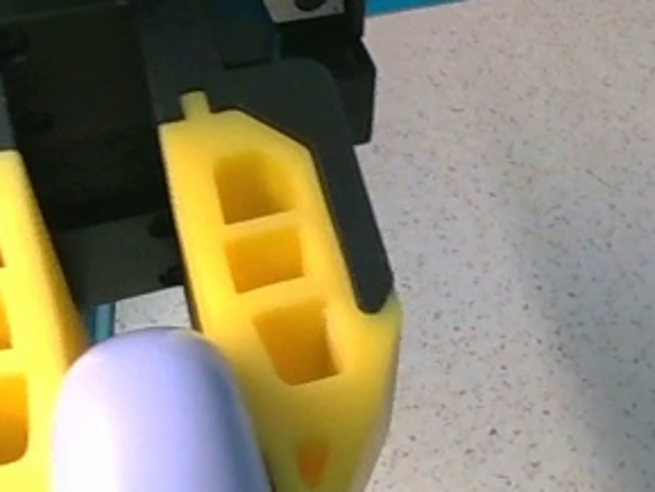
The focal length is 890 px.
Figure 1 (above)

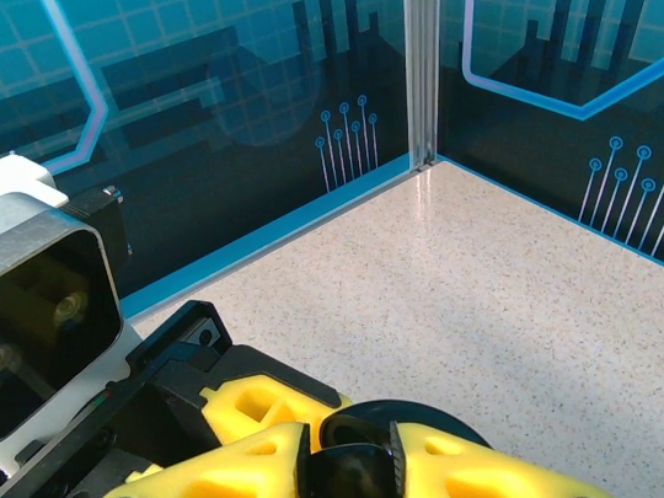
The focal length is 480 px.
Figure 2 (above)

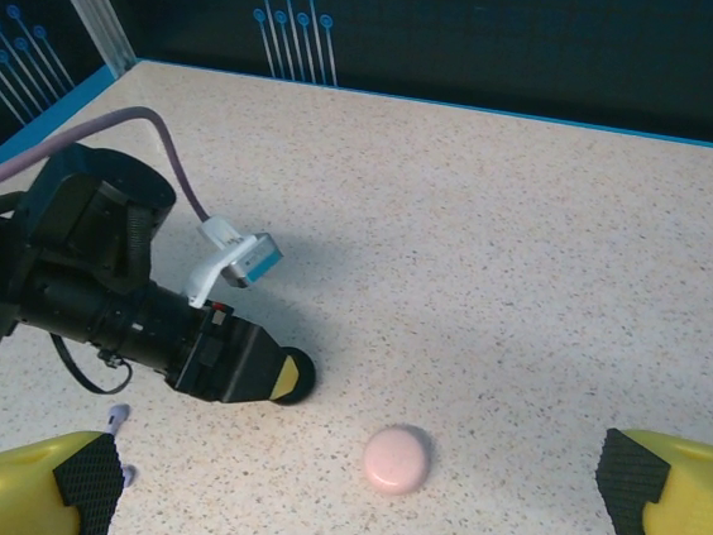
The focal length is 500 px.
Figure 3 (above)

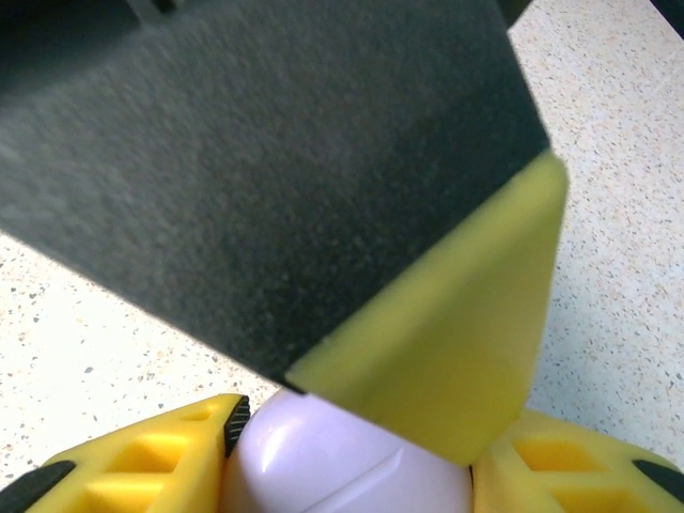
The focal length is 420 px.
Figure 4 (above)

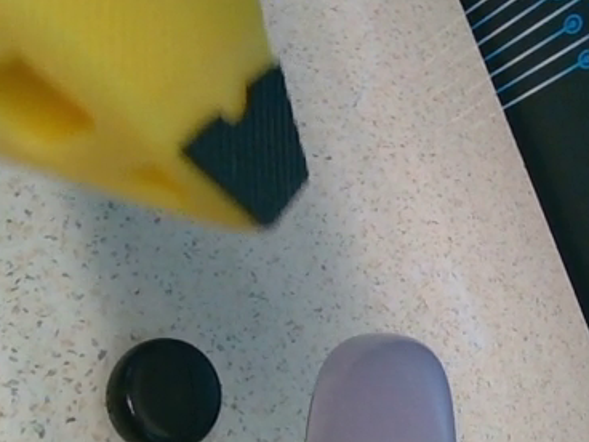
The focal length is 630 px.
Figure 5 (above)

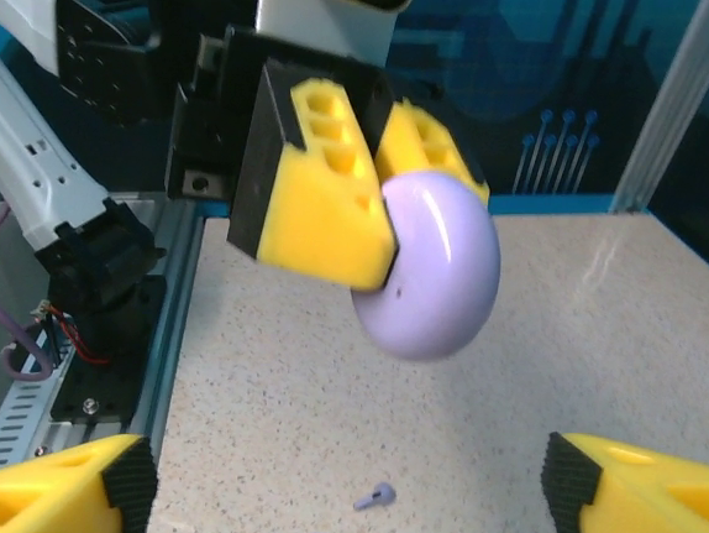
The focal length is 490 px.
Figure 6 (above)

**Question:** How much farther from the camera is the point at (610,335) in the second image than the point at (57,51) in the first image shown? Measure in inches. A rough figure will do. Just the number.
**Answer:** 16

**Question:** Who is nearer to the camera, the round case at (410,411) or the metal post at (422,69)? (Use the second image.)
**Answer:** round case

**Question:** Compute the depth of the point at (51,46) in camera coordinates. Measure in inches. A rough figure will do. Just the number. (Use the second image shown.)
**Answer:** 21

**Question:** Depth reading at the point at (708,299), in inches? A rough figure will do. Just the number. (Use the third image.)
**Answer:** 17

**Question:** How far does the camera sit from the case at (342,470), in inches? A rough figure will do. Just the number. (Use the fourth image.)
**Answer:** 3

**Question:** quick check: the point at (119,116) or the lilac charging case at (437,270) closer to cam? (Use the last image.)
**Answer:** lilac charging case at (437,270)

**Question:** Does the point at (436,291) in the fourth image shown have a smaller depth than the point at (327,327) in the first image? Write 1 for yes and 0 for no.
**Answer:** 1

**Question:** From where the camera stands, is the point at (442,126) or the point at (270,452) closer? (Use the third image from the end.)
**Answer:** point at (442,126)

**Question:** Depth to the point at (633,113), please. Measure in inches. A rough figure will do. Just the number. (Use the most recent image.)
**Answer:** 30

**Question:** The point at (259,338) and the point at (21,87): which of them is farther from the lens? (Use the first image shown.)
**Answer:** point at (21,87)

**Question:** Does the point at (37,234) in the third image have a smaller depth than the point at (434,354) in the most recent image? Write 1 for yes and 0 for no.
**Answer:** 0

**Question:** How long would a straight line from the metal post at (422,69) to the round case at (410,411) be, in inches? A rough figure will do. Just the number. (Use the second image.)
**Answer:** 32

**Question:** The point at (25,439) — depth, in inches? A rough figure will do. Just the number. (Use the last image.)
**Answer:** 16

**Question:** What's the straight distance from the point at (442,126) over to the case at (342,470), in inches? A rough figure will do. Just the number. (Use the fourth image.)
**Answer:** 2

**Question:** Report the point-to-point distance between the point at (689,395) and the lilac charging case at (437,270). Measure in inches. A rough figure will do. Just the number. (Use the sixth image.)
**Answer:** 21

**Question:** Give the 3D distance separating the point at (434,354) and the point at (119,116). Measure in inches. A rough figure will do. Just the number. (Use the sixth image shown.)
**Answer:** 9

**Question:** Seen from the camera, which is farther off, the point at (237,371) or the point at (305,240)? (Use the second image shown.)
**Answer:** point at (305,240)

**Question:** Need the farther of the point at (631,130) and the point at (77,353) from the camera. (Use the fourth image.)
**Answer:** point at (631,130)

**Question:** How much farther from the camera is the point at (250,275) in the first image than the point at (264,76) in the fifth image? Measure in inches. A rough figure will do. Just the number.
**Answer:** 2

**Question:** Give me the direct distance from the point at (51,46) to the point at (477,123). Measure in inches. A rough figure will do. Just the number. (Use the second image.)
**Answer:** 24

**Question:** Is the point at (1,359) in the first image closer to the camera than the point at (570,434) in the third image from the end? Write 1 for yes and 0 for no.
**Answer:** 0

